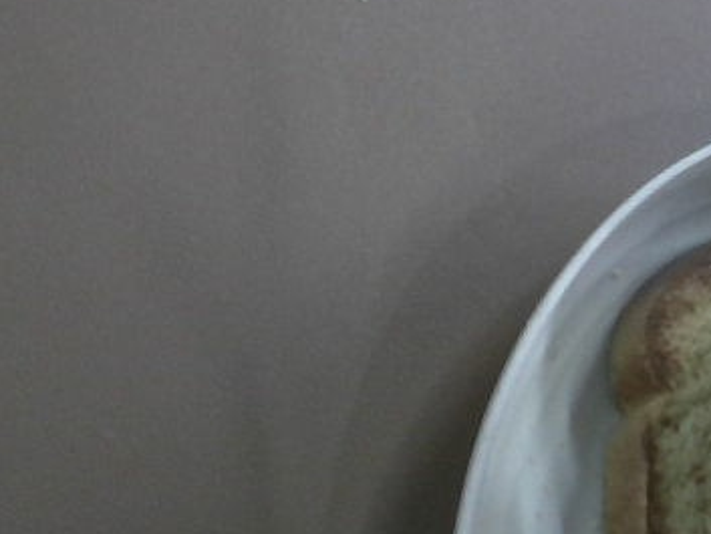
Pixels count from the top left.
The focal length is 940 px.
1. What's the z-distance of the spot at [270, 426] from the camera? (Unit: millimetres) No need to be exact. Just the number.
175
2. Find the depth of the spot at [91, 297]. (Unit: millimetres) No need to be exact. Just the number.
171
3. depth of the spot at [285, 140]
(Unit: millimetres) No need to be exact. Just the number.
184
